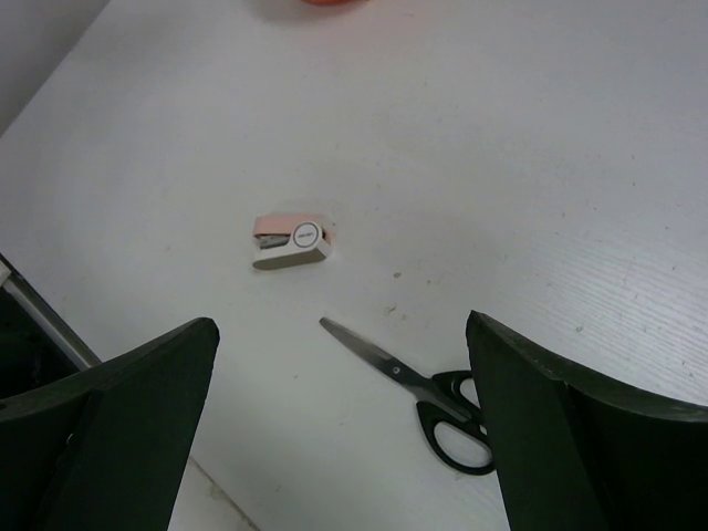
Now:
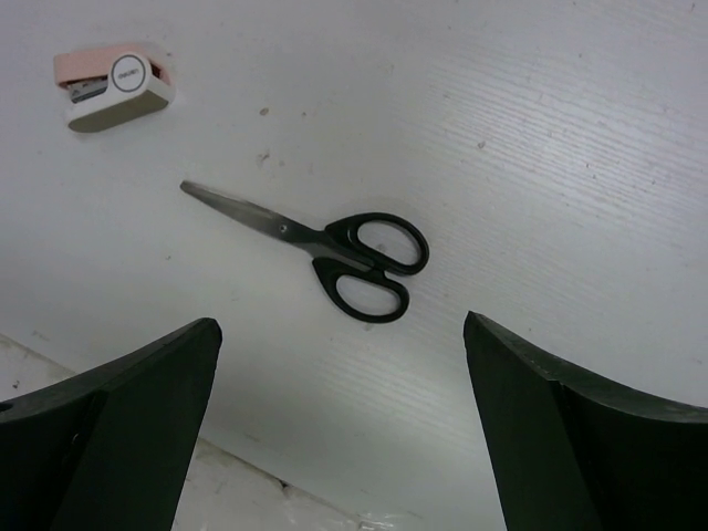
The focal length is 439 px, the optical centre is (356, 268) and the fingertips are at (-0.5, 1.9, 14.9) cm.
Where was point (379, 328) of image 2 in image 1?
[469, 479]
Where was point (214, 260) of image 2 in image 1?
[332, 386]
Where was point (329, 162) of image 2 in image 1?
[443, 322]
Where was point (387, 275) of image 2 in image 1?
[482, 429]
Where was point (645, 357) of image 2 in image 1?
out of view
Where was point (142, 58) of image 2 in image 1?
[317, 225]
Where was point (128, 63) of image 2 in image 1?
[307, 228]
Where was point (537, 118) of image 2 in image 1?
[632, 314]
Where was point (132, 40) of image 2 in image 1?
[312, 212]
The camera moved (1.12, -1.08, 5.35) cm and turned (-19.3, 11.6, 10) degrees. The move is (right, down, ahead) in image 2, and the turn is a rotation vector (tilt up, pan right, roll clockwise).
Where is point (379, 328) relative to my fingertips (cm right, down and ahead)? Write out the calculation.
Match in image 1: (469, 479)
Lens distortion: small, but the point shifts too little to triangulate reliably
Depth by eye: about 26.3 cm
Right of the camera = (x - centre x) * depth / focal length = (379 - 356) * 26.3 / 439 = 1.4 cm
Down from the camera = (y - centre y) * depth / focal length = (328 - 268) * 26.3 / 439 = 3.6 cm
From the fingertips = (right, down, depth) - fingertips = (1.4, 3.6, 26.3) - (-0.5, 1.9, 14.9) = (1.9, 1.7, 11.4) cm
If I closed now, would that point be between the fingertips? no
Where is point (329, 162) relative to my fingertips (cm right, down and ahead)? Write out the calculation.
Match in image 1: (443, 322)
Lens distortion: small, but the point shifts too little to triangulate reliably
Depth by eye: about 26.0 cm
Right of the camera = (x - centre x) * depth / focal length = (329 - 356) * 26.0 / 439 = -1.6 cm
Down from the camera = (y - centre y) * depth / focal length = (162 - 268) * 26.0 / 439 = -6.3 cm
From the fingertips = (right, down, depth) - fingertips = (-1.6, -6.3, 26.0) - (-0.5, 1.9, 14.9) = (-1.1, -8.2, 11.1) cm
If I closed now, would that point be between the fingertips? no
